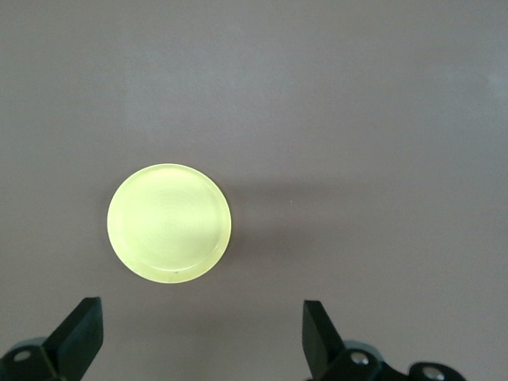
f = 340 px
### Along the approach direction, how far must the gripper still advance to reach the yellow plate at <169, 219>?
Estimated 36.2 cm.

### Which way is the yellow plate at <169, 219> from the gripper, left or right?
From what I can see, left.

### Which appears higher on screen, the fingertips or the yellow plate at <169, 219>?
The yellow plate at <169, 219> is higher in the picture.

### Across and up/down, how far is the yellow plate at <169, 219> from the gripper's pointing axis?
It's 7.6 cm to the left and 3.8 cm down.

